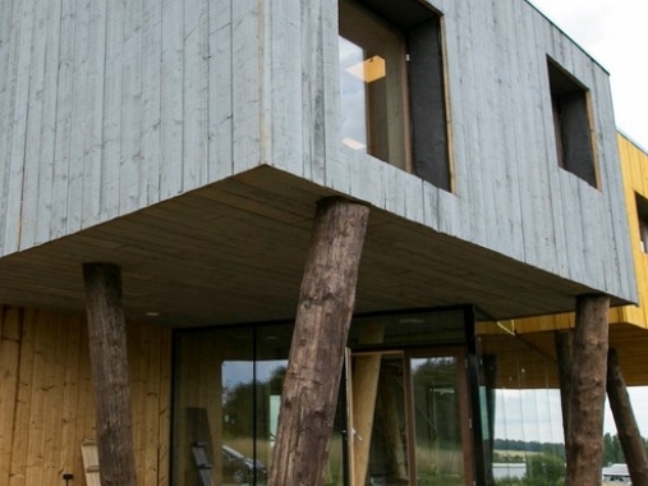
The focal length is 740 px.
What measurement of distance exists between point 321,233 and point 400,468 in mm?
4634

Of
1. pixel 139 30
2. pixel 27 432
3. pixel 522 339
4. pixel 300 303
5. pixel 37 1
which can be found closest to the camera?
pixel 300 303

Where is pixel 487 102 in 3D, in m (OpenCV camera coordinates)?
(1.52, -1.29, 6.79)

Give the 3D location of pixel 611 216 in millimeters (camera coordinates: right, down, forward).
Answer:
(3444, -316, 8617)

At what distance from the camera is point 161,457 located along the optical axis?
1019 cm

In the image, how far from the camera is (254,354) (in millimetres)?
9972

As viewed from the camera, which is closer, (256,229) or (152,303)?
(256,229)

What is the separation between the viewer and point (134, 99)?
571 centimetres

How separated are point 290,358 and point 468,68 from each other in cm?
337

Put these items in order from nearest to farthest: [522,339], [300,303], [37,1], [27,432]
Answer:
[300,303], [37,1], [27,432], [522,339]

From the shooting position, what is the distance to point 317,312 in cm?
482

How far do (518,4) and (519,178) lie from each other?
210cm

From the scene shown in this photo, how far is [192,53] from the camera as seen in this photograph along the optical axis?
5.28 meters

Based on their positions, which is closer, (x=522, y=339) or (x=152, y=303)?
(x=152, y=303)

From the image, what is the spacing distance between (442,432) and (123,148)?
497cm

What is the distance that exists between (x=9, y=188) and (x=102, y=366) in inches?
72.0

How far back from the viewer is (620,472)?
1753 inches

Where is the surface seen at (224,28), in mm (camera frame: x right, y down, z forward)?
(-656, -1428, 5071)

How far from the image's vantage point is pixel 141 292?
27.3 feet

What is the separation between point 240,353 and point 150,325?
1.36 m

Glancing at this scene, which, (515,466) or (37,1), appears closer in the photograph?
(37,1)

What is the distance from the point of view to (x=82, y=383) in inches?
376

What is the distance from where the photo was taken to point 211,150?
490cm
